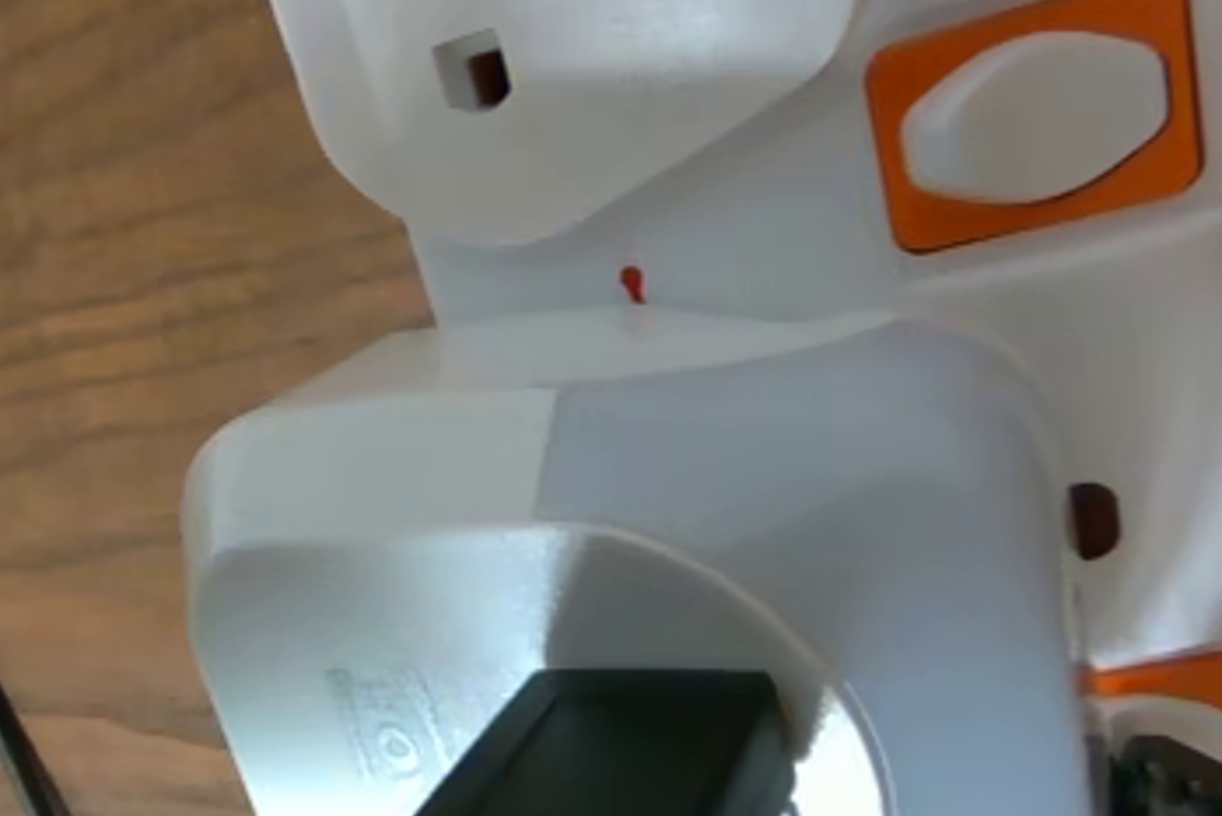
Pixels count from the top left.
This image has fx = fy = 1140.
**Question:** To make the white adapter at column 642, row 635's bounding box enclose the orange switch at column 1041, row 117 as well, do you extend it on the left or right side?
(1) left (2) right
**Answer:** 2

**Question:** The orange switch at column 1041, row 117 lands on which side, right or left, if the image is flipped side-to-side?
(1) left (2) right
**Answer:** 1

